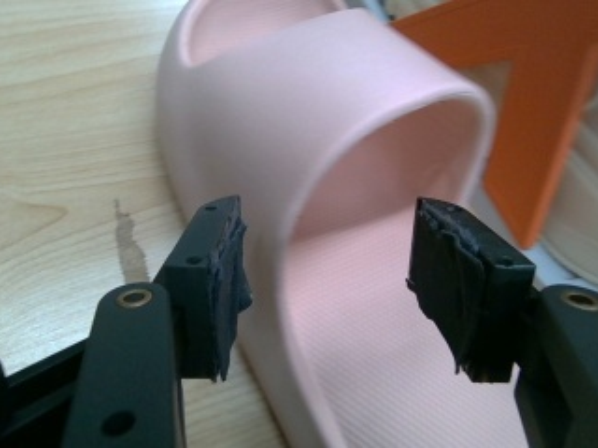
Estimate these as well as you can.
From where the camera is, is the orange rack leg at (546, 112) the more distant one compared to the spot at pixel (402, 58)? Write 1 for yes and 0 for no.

1

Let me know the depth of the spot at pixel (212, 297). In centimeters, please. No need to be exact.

7 cm

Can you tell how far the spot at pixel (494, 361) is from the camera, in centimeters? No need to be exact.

8 cm

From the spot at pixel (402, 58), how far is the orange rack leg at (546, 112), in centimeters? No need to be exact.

8 cm

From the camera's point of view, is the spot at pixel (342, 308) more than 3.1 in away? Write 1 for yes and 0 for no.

1

